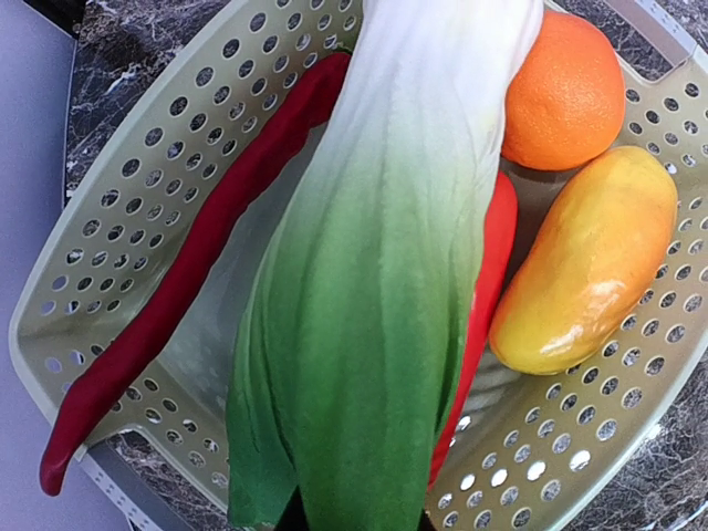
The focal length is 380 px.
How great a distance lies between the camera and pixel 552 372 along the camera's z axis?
13.8 centimetres

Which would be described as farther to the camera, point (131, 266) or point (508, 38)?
point (131, 266)

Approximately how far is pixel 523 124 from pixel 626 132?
77mm

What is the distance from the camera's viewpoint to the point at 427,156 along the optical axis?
6.9 cm

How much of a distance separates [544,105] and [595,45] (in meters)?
0.036

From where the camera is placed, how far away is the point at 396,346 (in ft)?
0.204

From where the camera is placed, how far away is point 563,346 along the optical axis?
130 mm

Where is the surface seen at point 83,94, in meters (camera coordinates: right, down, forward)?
(-0.190, -0.126, 0.211)

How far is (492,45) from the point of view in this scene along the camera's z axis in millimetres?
72

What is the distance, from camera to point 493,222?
0.451 ft

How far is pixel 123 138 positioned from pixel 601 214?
0.590 feet

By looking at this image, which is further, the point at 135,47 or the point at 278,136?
the point at 135,47

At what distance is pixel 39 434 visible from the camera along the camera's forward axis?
192mm

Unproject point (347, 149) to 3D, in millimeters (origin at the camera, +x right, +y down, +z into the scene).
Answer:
(1, -23, 73)

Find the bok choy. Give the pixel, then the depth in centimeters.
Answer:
(375, 278), 6.5 centimeters

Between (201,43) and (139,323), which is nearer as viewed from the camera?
(201,43)

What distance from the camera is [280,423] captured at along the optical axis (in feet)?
0.232

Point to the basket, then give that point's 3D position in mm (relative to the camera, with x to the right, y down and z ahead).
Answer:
[111, 221], at (-95, -18, 133)

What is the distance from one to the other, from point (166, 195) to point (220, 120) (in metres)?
0.040
